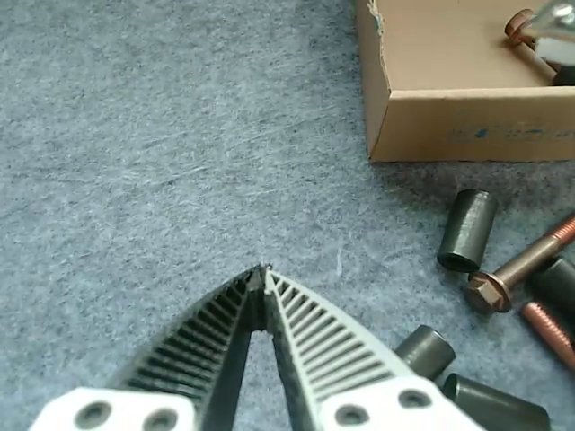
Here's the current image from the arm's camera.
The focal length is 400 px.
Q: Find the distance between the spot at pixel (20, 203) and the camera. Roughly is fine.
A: 21 centimeters.
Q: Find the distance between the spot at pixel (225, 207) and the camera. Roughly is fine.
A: 20 centimeters.
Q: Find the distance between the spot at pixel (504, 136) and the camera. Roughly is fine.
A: 18 centimeters.
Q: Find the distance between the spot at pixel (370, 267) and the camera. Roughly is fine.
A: 19 centimeters.
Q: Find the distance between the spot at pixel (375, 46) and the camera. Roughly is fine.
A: 18 centimeters.
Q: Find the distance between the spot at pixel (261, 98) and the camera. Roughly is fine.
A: 23 centimeters.
